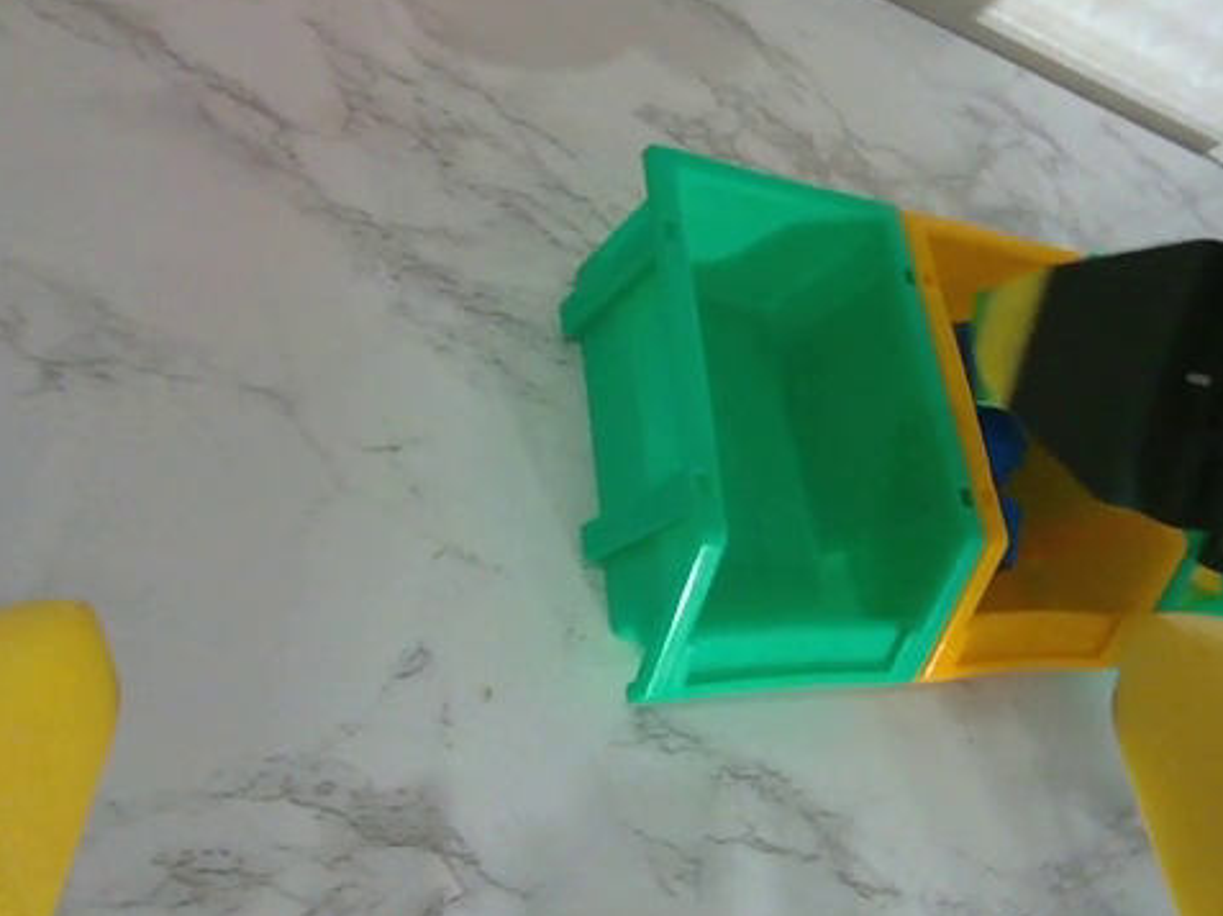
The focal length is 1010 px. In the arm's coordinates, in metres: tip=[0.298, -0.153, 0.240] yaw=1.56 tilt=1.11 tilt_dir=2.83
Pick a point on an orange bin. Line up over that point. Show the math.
Orange bin: at (1096, 565)
Where the gripper would land: (190, 811)
Offset right in the picture ≈ 0.345 m
Offset up in the picture ≈ 0.111 m
Picture right, in the arm's axes = (cos(yaw), sin(yaw)) = (cos(1.56), sin(1.56)) = (0.011, 1.000)
Picture up, in the arm's axes = (-sin(yaw), cos(yaw)) = (-1.000, 0.011)
Move = offset right × picture right + offset up × picture up = 0.345 × (0.011, 1.000) + 0.111 × (-1.000, 0.011) = (-0.107, 0.346) m
Goal = tip + move = (0.298, -0.153) + (-0.107, 0.346) = (0.191, 0.193) m
Length of the move = √((-0.107)² + 0.346²) = 0.362 m
Lined up before moving (within 0.02 m)? 0.362 ≥ 0.02, so no
